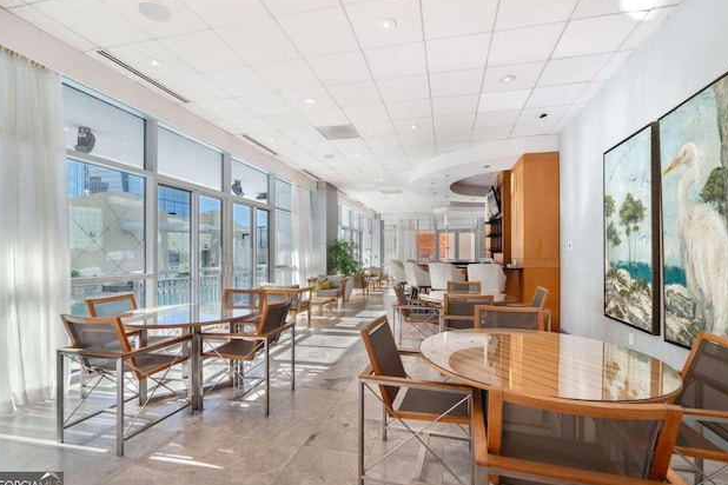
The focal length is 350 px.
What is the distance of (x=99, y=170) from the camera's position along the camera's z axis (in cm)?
404

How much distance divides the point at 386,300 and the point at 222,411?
277 inches

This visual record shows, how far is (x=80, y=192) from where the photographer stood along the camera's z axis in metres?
3.83

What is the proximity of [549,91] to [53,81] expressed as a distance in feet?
17.3

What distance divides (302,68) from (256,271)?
468 centimetres

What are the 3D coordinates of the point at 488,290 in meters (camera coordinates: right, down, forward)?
(1.95, 0.75, 5.46)

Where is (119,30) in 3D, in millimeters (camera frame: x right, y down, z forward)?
(-2164, -1882, 3112)

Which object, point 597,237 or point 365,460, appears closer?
point 365,460

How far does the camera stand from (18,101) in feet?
9.79

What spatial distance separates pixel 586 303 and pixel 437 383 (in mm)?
3911

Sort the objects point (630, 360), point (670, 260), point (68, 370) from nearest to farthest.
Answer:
point (630, 360) → point (670, 260) → point (68, 370)

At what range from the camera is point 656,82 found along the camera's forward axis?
3068 mm

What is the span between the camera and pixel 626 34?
3161mm

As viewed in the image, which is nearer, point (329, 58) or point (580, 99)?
point (329, 58)

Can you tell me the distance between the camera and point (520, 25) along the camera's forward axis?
3.03 meters

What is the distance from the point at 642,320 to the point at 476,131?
11.9ft

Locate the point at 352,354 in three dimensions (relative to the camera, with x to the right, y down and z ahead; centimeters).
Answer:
(-14, 145, 448)

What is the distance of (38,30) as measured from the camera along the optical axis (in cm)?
313

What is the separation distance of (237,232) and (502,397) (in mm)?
6439

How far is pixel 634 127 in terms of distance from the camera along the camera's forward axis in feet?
11.3

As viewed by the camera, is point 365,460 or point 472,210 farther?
point 472,210

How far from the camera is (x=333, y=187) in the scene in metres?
10.1

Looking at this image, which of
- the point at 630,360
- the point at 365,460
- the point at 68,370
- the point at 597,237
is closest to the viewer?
the point at 630,360
